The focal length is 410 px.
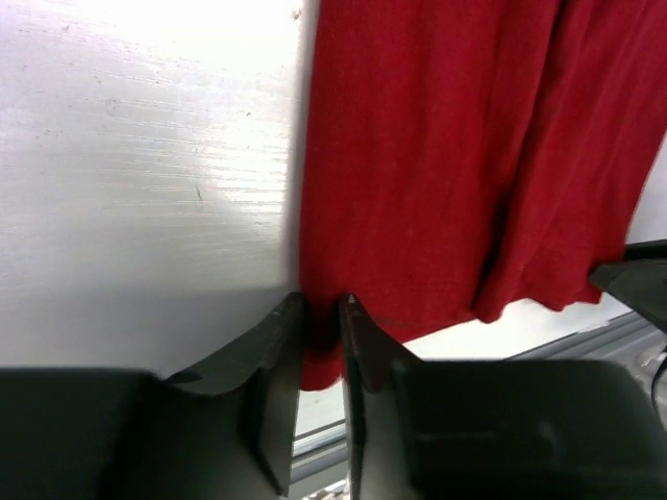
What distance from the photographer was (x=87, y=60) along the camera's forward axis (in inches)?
3.53

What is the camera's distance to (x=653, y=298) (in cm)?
23.4

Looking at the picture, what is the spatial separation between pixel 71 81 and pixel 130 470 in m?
0.090

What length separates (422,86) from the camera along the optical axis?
137 mm

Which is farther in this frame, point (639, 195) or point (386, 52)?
point (639, 195)

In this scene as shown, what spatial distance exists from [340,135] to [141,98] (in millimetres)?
57

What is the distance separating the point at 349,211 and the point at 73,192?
81 mm

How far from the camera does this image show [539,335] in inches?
10.82

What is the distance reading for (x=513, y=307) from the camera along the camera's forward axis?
24.1 centimetres

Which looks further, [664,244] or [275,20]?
[664,244]

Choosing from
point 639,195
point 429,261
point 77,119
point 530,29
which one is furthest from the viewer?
point 639,195

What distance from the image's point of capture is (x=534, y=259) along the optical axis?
0.229 meters

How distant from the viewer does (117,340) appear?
0.381 feet

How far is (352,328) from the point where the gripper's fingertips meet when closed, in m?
0.048

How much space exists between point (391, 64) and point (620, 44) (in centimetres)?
12.9

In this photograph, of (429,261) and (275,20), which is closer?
(275,20)

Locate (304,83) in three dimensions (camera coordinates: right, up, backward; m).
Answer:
(-0.009, 0.050, -0.118)

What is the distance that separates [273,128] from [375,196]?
4.5 cm

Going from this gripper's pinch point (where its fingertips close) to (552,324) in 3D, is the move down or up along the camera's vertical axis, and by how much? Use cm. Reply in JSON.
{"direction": "down", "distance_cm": 3.1}

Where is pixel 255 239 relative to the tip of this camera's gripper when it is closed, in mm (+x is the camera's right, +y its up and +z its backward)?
(-19, 22, 21)

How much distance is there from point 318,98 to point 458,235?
9.3cm

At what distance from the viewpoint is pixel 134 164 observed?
10.3 centimetres

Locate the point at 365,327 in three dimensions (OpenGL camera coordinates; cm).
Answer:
(0.8, -1.8, -10.4)

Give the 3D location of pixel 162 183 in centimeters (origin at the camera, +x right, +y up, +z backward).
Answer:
(-4.6, 1.9, -10.8)

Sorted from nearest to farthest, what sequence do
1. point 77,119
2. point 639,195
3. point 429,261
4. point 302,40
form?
1. point 77,119
2. point 302,40
3. point 429,261
4. point 639,195

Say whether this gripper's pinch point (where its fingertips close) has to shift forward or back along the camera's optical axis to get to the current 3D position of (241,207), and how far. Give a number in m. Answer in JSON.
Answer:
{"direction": "back", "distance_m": 0.027}

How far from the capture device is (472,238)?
0.188m
